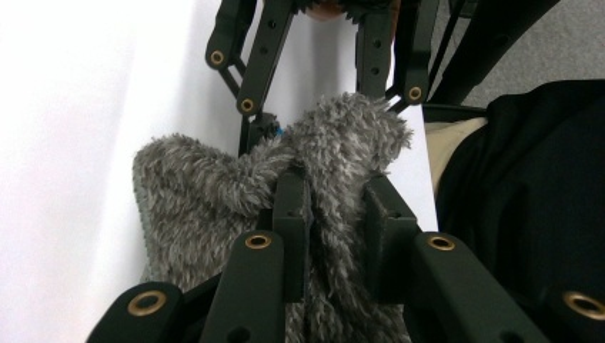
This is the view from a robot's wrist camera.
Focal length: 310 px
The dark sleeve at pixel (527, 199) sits 25.0 centimeters from the camera.
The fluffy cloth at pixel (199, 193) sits 9.2 centimeters from the camera.
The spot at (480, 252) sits 26.1 centimeters from the camera.
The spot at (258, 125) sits 14.3 centimeters from the camera.
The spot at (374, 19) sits 12.1 centimeters from the camera.
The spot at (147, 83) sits 19.6 centimeters from the camera.
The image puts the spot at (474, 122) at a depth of 34.0 centimeters.
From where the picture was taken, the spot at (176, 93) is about 19.7 centimeters away.
